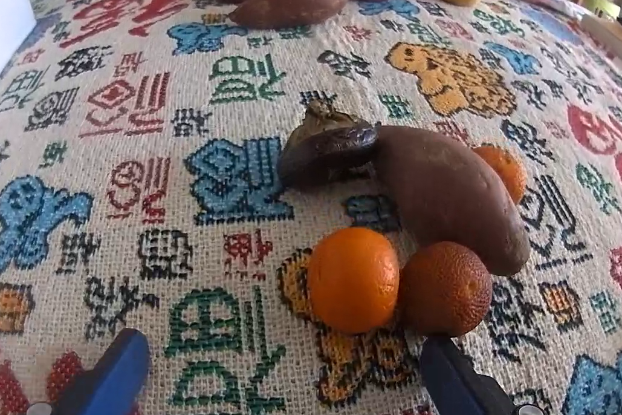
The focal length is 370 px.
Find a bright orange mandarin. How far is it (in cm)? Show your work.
Pixel: (353, 267)
Opposite edges: (353, 227), (353, 334)
Apparent span = 334 − 227 = 107 px
Real span ≈ 3.2 cm
Depth = focal length × real span / apparent span = 370 × 3.2 / 107 = 11.1 cm
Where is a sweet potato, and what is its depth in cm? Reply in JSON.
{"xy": [303, 0], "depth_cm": 22.9}
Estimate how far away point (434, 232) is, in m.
0.12
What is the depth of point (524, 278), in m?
0.13
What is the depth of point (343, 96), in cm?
19.6
